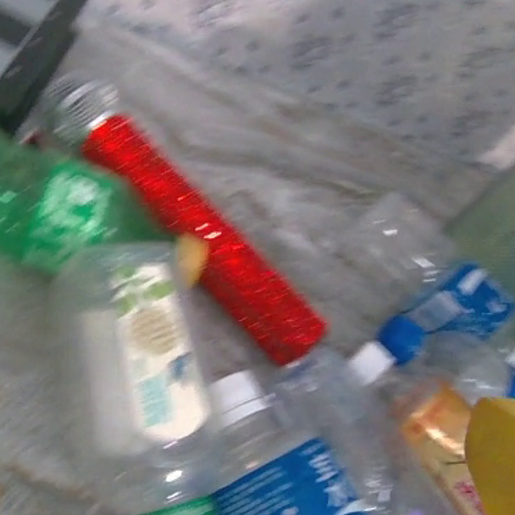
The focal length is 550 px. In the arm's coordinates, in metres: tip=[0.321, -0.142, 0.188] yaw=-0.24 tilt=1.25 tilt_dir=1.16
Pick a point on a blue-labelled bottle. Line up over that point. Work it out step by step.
Blue-labelled bottle: at (302, 497)
Where the gripper would land: below the image
Error right in the image: about 0.103 m
Error up in the image: about 0.032 m
Image right, in the arm's axes = (cos(yaw), sin(yaw)) = (cos(-0.24), sin(-0.24)) = (0.971, -0.238)
Image up, in the arm's axes = (-sin(yaw), cos(yaw)) = (0.238, 0.971)
Move = error right * image right + error up * image up = 0.103 * (0.971, -0.238) + 0.032 * (0.238, 0.971) = (0.108, 0.007) m
Target = tip + move = (0.321, -0.142) + (0.108, 0.007) = (0.429, -0.135) m
Length of the move = sqrt(0.108^2 + 0.007^2) = 0.108 m
Already lined up (within 0.02 m)? 0.108 >= 0.02, so no
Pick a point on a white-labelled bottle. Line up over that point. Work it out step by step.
White-labelled bottle: at (136, 366)
Where the gripper would land: below the image
Error right in the image: about 0.029 m
Error up in the image: about 0.073 m
Image right, in the arm's axes = (cos(yaw), sin(yaw)) = (cos(-0.24), sin(-0.24)) = (0.971, -0.238)
Image up, in the arm's axes = (-sin(yaw), cos(yaw)) = (0.238, 0.971)
Move = error right * image right + error up * image up = 0.029 * (0.971, -0.238) + 0.073 * (0.238, 0.971) = (0.046, 0.064) m
Target = tip + move = (0.321, -0.142) + (0.046, 0.064) = (0.367, -0.078) m
Length of the move = sqrt(0.046^2 + 0.064^2) = 0.079 m
Already lined up (within 0.02 m)? 0.079 >= 0.02, so no
